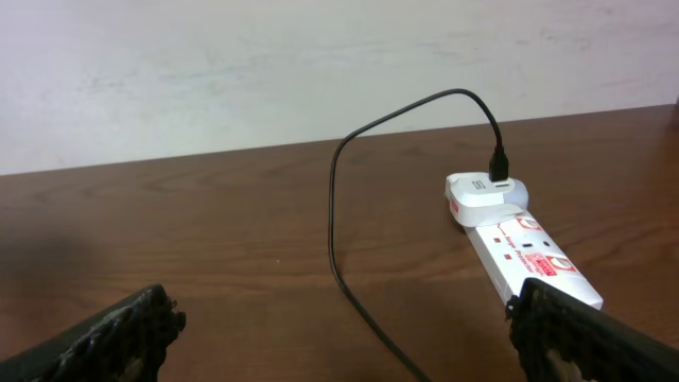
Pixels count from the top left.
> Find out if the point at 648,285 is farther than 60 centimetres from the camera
no
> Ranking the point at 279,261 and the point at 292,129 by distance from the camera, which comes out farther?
the point at 292,129
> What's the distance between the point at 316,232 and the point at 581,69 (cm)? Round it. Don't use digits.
fifty-two centimetres
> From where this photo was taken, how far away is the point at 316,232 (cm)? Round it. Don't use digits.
thirty-nine centimetres
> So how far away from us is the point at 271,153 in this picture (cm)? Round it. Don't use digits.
sixty centimetres
